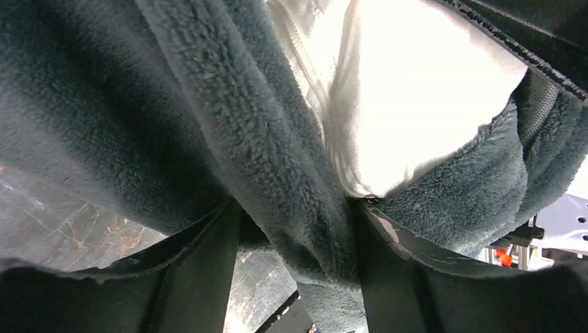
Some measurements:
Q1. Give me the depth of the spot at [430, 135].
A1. around 14.8 centimeters

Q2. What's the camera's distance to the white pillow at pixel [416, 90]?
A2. around 13.8 centimeters

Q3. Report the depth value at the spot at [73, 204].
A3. around 16.4 centimeters

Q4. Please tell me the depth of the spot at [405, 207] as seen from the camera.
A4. around 15.3 centimeters

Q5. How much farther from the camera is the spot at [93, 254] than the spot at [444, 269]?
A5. around 10.8 centimeters

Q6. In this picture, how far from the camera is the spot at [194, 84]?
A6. around 8.7 centimeters

